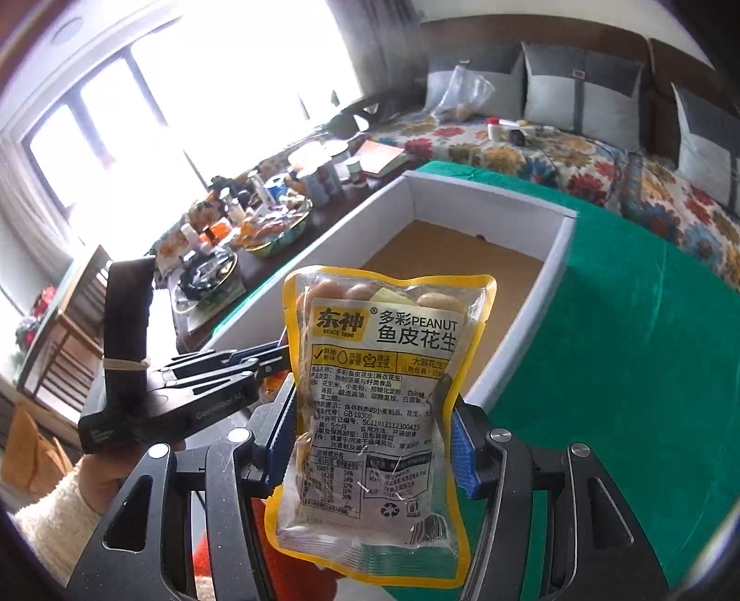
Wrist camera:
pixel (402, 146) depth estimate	105.2 centimeters.
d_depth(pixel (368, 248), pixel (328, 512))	41.2 centimeters.
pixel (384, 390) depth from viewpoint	9.4 centimeters.
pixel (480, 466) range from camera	6.9 centimeters.
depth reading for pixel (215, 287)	64.9 centimeters.
